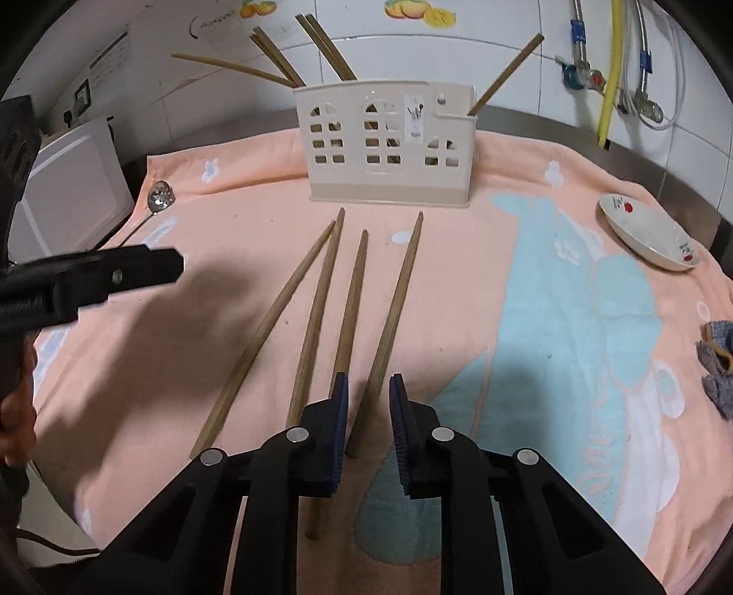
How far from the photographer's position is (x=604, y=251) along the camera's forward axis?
0.746ft

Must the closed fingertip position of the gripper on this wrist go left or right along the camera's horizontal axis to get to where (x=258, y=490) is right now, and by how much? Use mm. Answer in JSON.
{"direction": "left", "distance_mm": 26}

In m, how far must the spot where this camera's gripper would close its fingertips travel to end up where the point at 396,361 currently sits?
0.033

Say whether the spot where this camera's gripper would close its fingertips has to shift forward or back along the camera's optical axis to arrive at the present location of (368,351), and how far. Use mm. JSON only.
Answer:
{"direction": "forward", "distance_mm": 34}

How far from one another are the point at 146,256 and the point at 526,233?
0.314m

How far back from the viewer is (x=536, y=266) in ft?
0.694

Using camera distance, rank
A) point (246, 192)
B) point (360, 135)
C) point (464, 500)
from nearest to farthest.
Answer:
point (464, 500)
point (360, 135)
point (246, 192)

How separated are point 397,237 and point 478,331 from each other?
0.121 m

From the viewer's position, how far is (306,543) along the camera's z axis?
9.0cm

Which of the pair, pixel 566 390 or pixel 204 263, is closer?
pixel 566 390

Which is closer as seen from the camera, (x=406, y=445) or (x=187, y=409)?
(x=406, y=445)

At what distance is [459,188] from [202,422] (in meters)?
0.313

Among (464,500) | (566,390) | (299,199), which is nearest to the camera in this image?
(464,500)

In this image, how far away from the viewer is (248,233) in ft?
0.907

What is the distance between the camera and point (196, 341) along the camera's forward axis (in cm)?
17.5

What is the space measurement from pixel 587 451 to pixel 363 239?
23.6cm

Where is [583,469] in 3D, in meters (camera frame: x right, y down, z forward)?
(0.114, 0.083, 0.096)

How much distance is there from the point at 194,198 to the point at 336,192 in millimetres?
286

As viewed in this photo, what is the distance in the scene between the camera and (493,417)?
128 mm

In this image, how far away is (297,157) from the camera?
359mm

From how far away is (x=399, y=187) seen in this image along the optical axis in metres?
0.286

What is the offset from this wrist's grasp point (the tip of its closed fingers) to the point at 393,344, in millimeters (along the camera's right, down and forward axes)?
(16, -17, 37)

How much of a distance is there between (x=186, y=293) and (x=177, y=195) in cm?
33.8

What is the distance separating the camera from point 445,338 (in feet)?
0.545

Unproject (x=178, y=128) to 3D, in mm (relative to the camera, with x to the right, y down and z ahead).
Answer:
(-360, -353, 367)

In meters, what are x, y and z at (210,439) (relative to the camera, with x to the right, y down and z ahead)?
(-0.085, 0.070, 0.126)

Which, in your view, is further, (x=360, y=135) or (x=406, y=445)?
(x=360, y=135)
